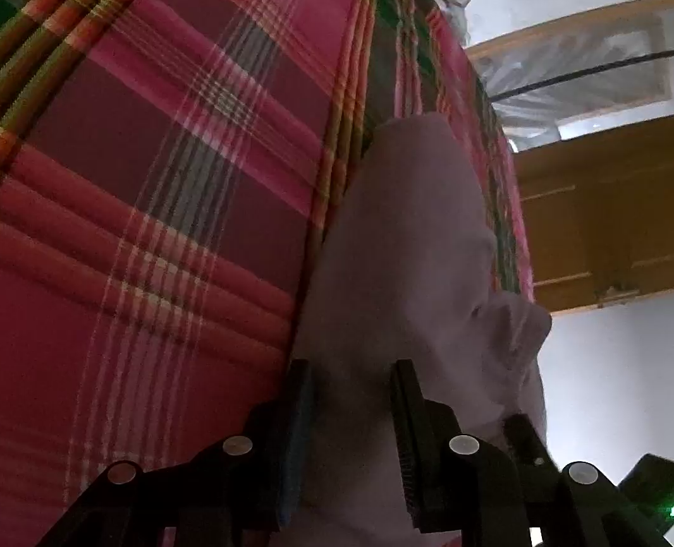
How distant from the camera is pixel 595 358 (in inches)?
53.79

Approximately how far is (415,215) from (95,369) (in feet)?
0.454

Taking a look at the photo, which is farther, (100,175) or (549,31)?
(549,31)

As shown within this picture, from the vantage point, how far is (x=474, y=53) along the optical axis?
1312mm

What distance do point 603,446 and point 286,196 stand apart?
5.457ft

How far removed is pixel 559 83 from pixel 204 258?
2.102m

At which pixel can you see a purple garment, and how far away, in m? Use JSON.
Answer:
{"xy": [411, 246], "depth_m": 0.162}

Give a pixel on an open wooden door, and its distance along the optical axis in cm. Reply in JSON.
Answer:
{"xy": [644, 213], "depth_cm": 130.9}

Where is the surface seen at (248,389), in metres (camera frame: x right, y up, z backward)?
(-0.030, -0.039, -0.125)

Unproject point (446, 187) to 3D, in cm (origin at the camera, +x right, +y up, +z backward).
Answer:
(5.4, 4.3, -18.4)

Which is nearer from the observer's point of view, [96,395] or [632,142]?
[96,395]

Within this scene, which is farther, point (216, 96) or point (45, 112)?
point (216, 96)

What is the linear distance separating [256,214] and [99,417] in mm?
91

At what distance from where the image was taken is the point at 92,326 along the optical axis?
0.087 metres

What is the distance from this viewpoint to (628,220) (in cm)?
134.7

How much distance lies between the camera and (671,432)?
1.002 metres

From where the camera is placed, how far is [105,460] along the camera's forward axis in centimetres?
8.1

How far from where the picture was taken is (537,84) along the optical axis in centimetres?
162.4

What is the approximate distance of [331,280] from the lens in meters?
0.153
